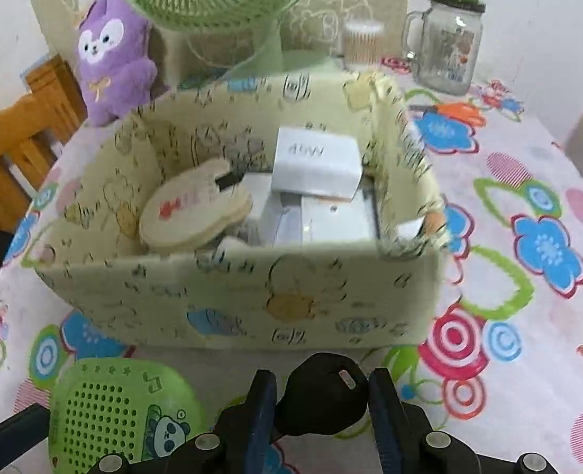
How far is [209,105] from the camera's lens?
0.22 m

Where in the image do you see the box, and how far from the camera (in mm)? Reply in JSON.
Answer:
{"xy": [245, 316], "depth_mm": 143}

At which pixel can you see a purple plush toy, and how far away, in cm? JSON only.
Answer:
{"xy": [112, 56], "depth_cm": 36.2}

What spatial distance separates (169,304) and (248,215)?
8.2 centimetres

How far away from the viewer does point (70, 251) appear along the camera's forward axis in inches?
6.01

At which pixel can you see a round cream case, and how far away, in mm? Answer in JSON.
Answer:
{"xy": [195, 213], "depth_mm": 201}

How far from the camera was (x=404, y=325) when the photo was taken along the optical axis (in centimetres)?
14.5

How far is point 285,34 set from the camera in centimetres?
45.2

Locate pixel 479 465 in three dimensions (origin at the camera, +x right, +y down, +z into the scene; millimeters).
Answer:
(43, 51, 52)

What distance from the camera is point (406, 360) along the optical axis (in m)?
0.18

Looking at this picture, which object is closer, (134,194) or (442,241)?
(442,241)

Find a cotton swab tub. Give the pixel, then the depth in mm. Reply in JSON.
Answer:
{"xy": [363, 41], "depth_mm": 387}

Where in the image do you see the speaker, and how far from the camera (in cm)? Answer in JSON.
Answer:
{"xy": [123, 411], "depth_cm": 11.1}

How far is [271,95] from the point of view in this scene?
0.21 meters

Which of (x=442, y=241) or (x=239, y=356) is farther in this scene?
(x=239, y=356)

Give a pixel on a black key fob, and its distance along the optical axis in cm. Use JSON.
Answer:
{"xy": [324, 401], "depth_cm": 10.7}

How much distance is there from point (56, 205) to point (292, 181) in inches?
12.74

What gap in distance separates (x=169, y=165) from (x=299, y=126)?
0.369 feet

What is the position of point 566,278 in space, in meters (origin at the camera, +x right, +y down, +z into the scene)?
(0.220, 0.022, 0.193)

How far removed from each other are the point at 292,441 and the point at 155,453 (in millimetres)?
85

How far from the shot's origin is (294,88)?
209 mm

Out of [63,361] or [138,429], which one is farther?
[63,361]

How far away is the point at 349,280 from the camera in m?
0.12
